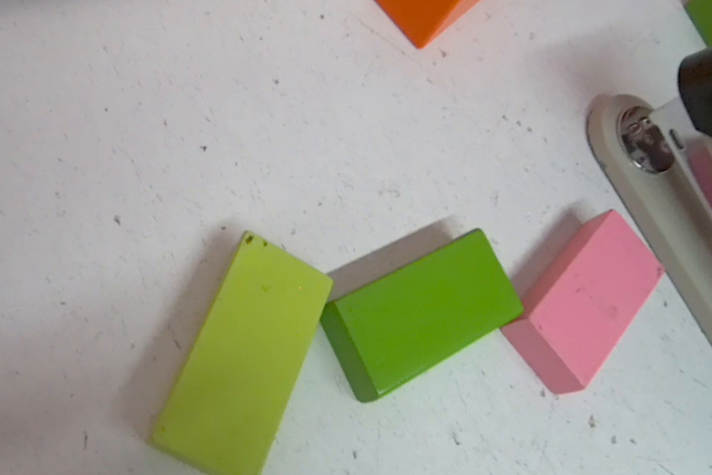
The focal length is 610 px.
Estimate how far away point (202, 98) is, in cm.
19.8
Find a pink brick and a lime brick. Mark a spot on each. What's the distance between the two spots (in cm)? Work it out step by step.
Pink brick: at (591, 293), depth: about 20.3 cm
Lime brick: at (227, 403), depth: about 15.8 cm
Gap in the image plane: about 12.0 cm
Depth gap = 20.3 - 15.8 = 4.5 cm
Distance = sqrt(gap in the image plane^2 + depth gap^2) = sqrt(12.0^2 + 4.5^2) = 12.8 cm
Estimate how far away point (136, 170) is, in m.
0.184
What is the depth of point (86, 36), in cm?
19.2
